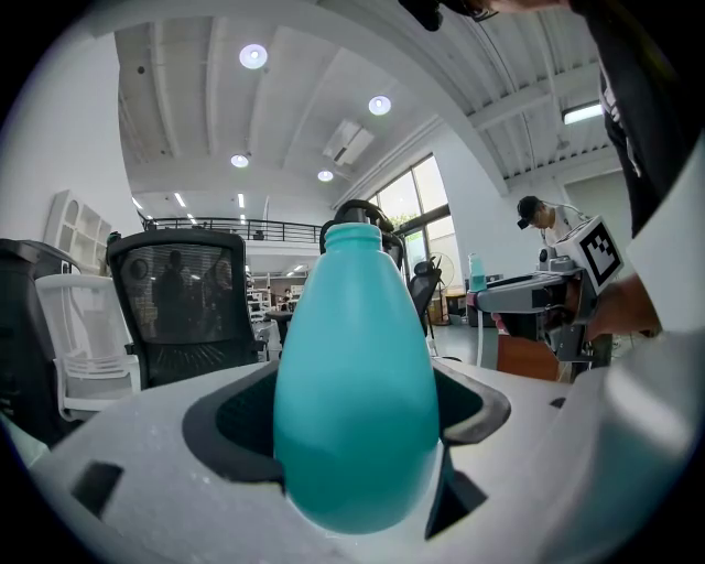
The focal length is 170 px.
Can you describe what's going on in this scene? A teal bottle stands close to the camera in a bright, high-ceilinged workspace with office chairs on the left. On the right, someone holds a grey device with a black-and-white square marker, and a person wearing something dark on their head stands behind it. A railing and tall windows are visible farther back.
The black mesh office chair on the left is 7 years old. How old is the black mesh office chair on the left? The black mesh office chair is 7 years old.
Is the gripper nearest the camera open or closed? It looks open, with its dark jaws spread apart on either side of the object in front of it.
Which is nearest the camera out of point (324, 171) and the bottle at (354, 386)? bottle at (354, 386)
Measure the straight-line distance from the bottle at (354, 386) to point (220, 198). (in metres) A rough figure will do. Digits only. 6.9
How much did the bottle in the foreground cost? The photo doesn't show a price, so I can't tell what it cost.
